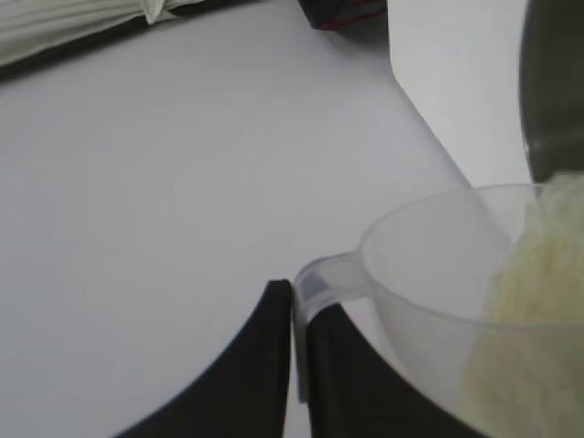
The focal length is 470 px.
Depth-wise, of point (286, 287) and point (282, 368), the nearer is point (282, 368).
From the look of it, point (354, 140) is 23.3 inches from the camera.
The distance from point (420, 423) to point (370, 145) is 21.2 inches.
The offset in depth of point (370, 145) relative to point (229, 374) is 20.0 inches.
Point (5, 190) has a depth from the camera of 22.5 inches.
